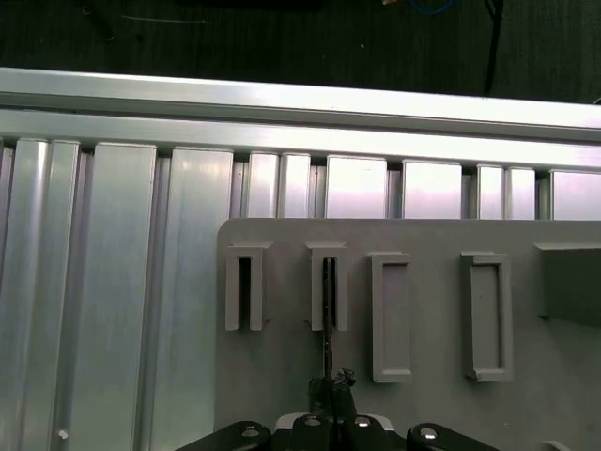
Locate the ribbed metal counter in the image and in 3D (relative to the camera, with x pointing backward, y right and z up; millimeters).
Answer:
(121,283), at (-181, -87, -26)

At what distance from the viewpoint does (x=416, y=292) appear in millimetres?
179

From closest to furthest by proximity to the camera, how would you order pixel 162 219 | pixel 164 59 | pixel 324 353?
pixel 324 353 < pixel 162 219 < pixel 164 59

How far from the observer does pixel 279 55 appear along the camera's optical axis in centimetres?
97.9

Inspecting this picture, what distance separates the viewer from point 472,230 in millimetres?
183

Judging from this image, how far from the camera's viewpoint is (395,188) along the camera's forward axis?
0.193m

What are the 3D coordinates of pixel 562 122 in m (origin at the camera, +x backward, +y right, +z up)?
(-0.194, 0.139, 0.057)

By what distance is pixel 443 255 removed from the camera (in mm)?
181

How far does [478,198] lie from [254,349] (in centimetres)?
13.5

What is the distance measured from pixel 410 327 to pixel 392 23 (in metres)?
1.043

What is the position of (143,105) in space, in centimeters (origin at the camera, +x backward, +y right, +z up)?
(-18.6, -7.9, 6.3)

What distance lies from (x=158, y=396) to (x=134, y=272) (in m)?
0.061

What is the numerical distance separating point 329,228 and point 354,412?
84 mm

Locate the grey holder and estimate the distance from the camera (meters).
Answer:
(423,309), 0.179 meters

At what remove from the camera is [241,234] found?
17.8 centimetres

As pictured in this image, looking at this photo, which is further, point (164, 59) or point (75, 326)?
point (164, 59)

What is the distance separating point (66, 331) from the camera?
0.589ft

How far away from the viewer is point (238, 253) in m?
0.156
